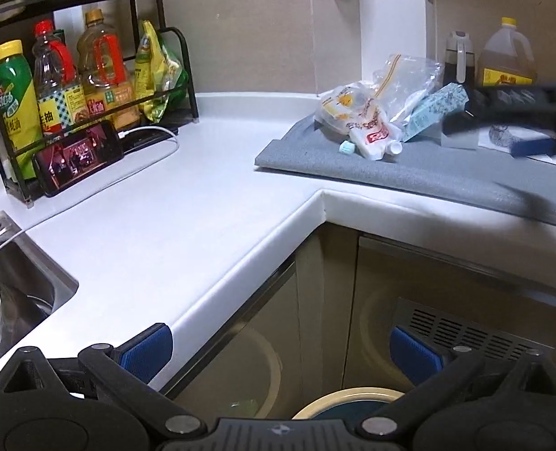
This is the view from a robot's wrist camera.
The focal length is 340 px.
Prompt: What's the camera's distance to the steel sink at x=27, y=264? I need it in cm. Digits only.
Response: 31.5

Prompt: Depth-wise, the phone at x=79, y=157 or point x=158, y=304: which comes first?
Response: point x=158, y=304

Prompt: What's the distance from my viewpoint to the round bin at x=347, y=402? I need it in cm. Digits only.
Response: 49.6

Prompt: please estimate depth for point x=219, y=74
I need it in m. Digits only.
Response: 0.650

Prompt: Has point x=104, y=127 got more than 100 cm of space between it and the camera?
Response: no

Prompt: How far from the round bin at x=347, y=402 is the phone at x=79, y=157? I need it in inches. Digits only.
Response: 24.4

